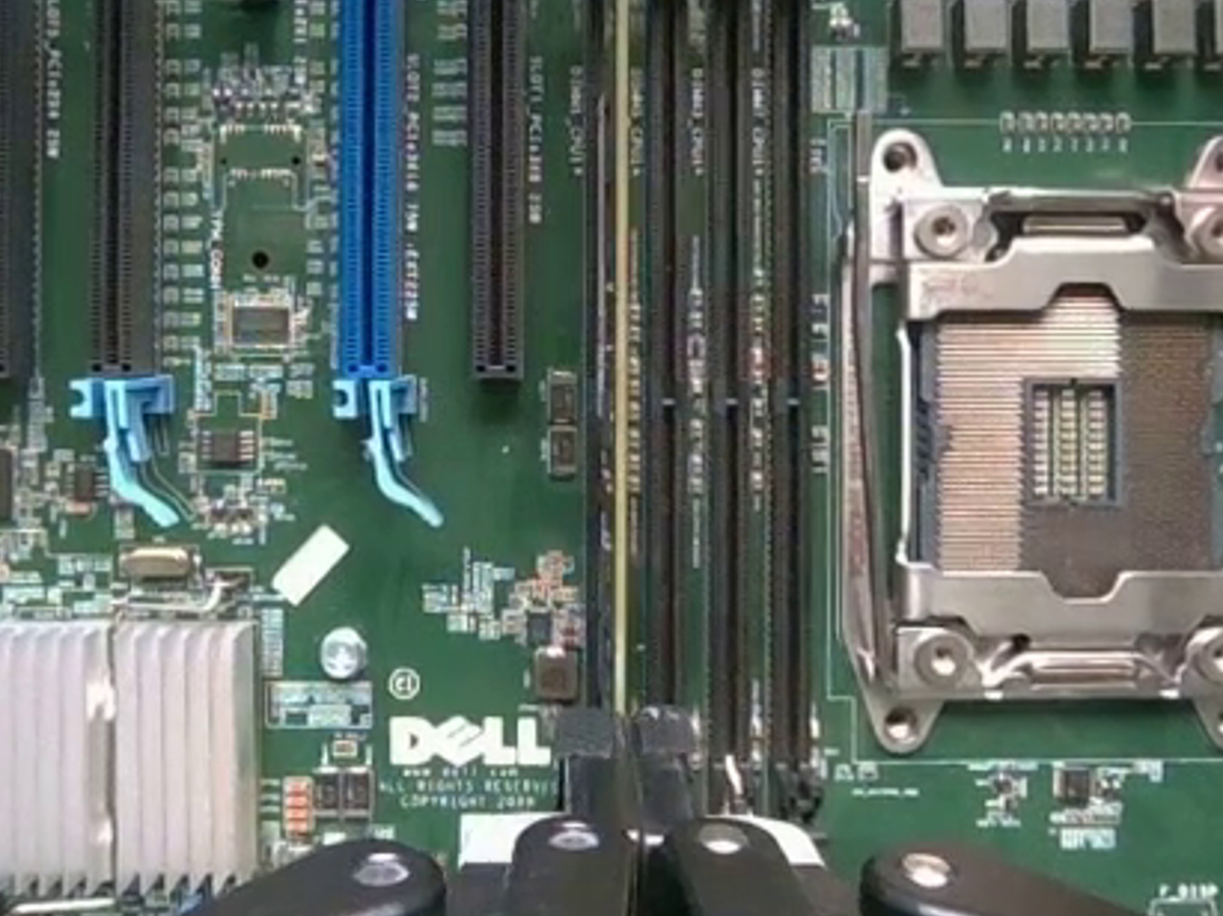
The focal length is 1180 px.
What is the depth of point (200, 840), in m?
0.187
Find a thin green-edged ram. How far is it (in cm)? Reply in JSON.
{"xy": [623, 298], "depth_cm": 19.0}
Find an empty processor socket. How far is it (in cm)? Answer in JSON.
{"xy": [1072, 432], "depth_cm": 19.5}
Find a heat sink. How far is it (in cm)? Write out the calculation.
Position in the image: (99, 747)
Edges: (108, 626), (114, 882)
Size in the image = sqrt((114 - 108)^2 + (882 - 626)^2) = 256 px
Actual size: about 4.1 cm
Distance from the camera = focal length * actual size / size in the image = 1180 * 4.1 / 256 = 18.9 cm
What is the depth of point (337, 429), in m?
0.197
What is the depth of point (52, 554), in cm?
19.6
